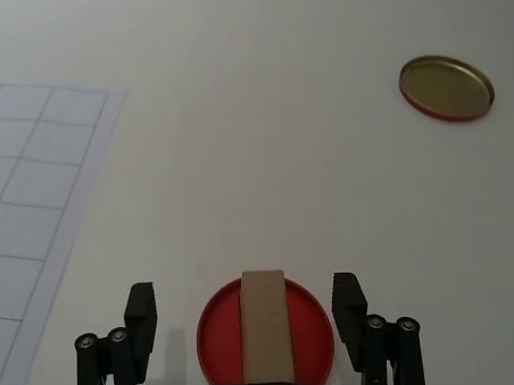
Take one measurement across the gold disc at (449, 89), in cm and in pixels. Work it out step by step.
Physical size ≈ 6.4 cm
Opposite edges: (399, 77), (494, 100)
Size in pixels = √((494 − 399)² + (100 − 77)²) = 98 px
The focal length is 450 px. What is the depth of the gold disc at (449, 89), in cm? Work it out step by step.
Distance from the camera = focal length × physical size / size in pixels = 450 × 6.4 / 98 = 29.4 cm
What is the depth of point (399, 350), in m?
0.140
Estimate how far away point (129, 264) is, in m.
0.235
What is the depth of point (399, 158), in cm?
27.4
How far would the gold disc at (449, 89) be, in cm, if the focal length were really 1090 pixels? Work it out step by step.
Distance from the camera = focal length × physical size / size in pixels = 1090 × 6.4 / 98 = 71.2 cm
